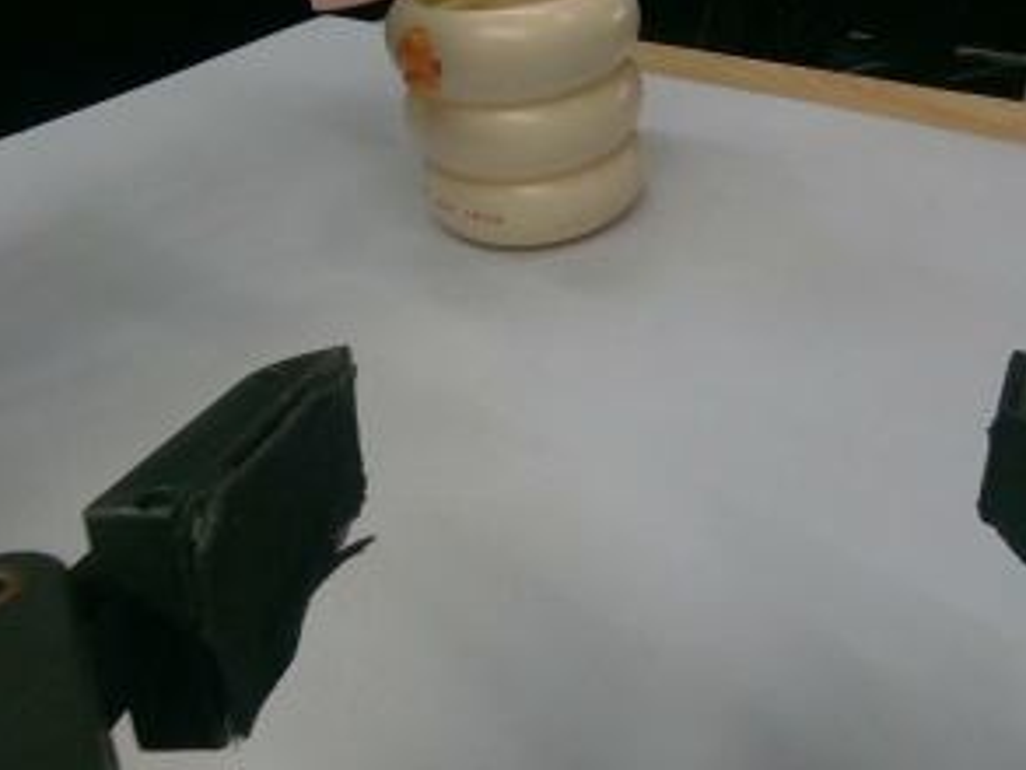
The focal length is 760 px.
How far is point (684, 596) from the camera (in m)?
0.197
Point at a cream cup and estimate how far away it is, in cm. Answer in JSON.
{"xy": [509, 26], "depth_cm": 26.6}
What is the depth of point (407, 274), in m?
0.324
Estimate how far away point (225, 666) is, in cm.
6.6
